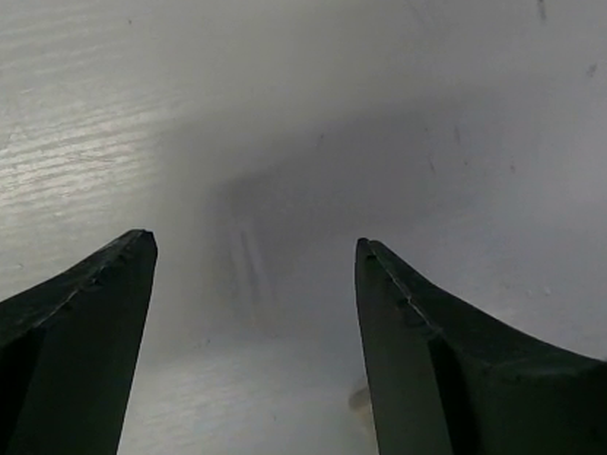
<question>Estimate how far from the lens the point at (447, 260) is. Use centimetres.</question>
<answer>20.3 cm.</answer>
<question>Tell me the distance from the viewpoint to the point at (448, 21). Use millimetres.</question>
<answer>187 mm.</answer>
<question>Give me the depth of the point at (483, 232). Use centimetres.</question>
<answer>20.3 cm.</answer>
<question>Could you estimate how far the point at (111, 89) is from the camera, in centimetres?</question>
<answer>17.9 cm.</answer>
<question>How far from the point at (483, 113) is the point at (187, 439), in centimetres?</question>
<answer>15.3 cm.</answer>
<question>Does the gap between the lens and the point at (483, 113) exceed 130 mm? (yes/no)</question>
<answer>Yes.</answer>
